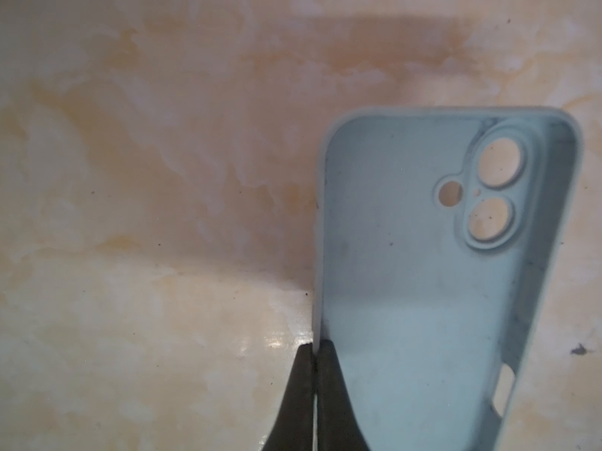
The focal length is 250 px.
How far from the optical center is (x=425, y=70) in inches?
3.81

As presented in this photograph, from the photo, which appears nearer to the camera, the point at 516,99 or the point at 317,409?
the point at 317,409

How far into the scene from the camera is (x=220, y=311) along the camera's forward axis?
0.127 metres

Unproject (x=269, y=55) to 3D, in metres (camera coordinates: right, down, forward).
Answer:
(-0.012, -0.064, 0.098)

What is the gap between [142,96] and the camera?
0.105m

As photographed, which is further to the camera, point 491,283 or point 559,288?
point 559,288

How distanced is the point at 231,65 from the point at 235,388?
0.474ft

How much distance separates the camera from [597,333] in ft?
0.397

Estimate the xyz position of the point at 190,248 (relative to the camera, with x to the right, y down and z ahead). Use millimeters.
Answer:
(-51, 10, 120)

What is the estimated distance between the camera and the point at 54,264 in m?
0.125

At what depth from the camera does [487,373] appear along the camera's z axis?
0.097 metres

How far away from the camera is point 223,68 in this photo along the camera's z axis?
101mm

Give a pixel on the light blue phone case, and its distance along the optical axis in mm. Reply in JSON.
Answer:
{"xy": [416, 273], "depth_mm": 85}

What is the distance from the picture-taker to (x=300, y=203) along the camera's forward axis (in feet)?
0.368

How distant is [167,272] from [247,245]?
0.040 meters

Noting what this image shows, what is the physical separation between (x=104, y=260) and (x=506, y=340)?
17.2cm

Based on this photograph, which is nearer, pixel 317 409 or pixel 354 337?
pixel 317 409

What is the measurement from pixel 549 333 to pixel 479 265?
0.274ft
